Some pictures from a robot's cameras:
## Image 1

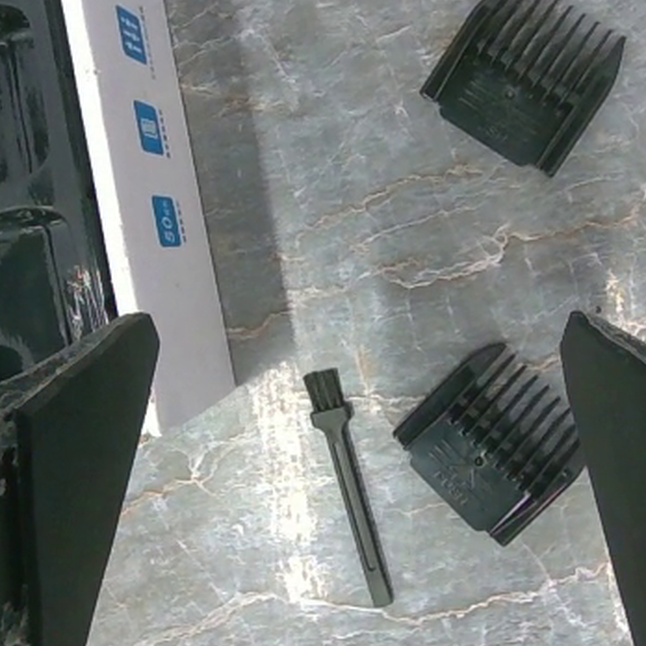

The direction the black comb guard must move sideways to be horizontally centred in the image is left.
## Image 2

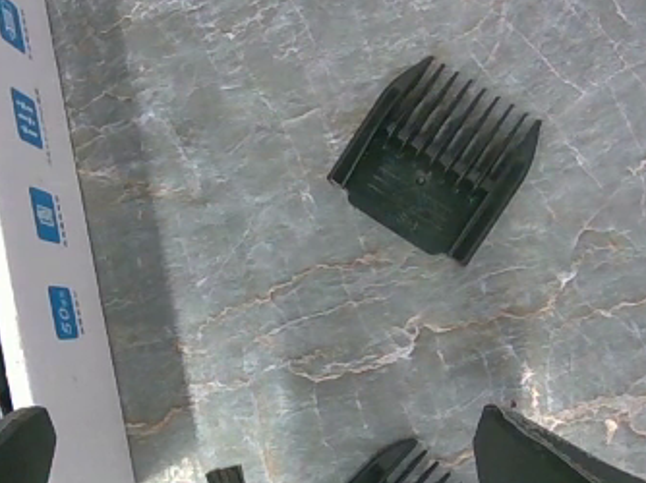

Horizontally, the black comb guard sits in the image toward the right.
